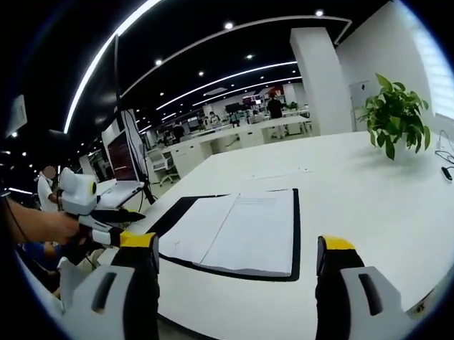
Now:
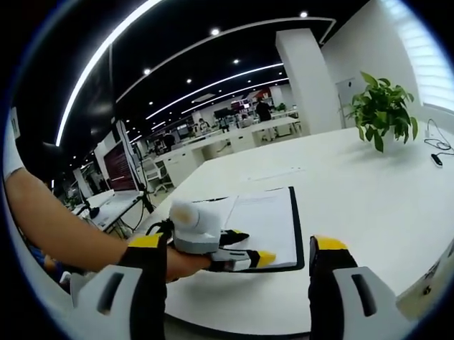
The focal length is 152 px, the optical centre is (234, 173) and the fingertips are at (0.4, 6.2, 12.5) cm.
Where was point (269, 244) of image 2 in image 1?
[266, 248]
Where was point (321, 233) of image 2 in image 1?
[329, 233]
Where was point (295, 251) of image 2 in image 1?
[291, 260]
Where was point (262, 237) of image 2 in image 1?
[259, 239]
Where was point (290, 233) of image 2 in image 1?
[289, 238]
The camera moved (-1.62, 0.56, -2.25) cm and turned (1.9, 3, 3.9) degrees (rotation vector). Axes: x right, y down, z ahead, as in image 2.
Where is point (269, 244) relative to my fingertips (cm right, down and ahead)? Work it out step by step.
Match in image 1: (266, 248)
Lens distortion: small
Corrected for the turn = (266, 248) rotated by (-1.9, -3, -3.9) degrees = (263, 251)
Disparity in y = 251 - 244 = 7 px, too small to triangulate
Estimated depth: about 29.8 cm
Right of the camera: about 7.5 cm
Down from the camera: about 15.4 cm
Offset = (right, down, depth) - fingertips = (7.5, 15.4, 29.8) - (0.4, 6.2, 12.5) = (7.1, 9.2, 17.3) cm
Between the fingers? no
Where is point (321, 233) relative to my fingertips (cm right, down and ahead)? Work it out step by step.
Match in image 1: (329, 233)
Lens distortion: too large to triangulate
Estimated depth: about 27.8 cm
Right of the camera: about 19.3 cm
Down from the camera: about 13.4 cm
Offset = (right, down, depth) - fingertips = (19.3, 13.4, 27.8) - (0.4, 6.2, 12.5) = (18.9, 7.2, 15.3) cm
Between the fingers? no
